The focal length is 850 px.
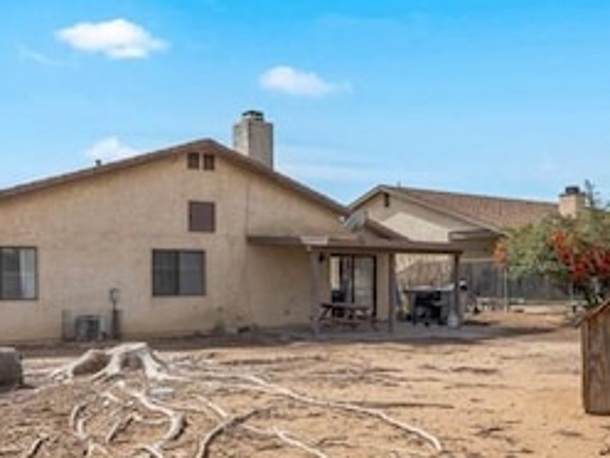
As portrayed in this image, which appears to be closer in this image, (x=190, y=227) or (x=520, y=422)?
(x=520, y=422)

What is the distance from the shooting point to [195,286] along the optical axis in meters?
20.5

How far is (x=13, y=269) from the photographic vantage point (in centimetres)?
1822

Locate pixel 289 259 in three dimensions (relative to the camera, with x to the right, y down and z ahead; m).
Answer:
(-0.41, 0.82, 22.14)

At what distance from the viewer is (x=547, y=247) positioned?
22.4 m

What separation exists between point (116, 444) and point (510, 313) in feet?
70.9

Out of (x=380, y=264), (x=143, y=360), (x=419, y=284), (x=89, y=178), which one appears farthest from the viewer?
(x=419, y=284)

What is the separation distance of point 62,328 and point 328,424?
11536 mm

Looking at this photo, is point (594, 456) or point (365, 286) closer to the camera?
point (594, 456)

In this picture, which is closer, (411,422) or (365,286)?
(411,422)

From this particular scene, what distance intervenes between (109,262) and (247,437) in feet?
39.6

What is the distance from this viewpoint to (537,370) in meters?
12.9

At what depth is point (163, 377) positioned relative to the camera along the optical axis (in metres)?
11.5

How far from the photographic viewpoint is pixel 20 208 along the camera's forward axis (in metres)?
18.3

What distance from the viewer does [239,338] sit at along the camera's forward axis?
63.0 feet

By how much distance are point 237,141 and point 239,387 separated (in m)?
14.5

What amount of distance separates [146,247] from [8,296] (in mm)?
3260

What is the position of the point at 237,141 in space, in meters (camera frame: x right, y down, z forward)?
(-1.90, -2.43, 24.39)

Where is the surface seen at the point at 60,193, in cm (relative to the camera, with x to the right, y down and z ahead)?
(-531, -75, 1880)

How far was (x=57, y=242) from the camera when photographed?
18700 millimetres

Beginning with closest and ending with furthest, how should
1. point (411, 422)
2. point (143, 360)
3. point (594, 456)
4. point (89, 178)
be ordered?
1. point (594, 456)
2. point (411, 422)
3. point (143, 360)
4. point (89, 178)

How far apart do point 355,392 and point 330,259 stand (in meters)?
12.8

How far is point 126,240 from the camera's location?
64.1 feet
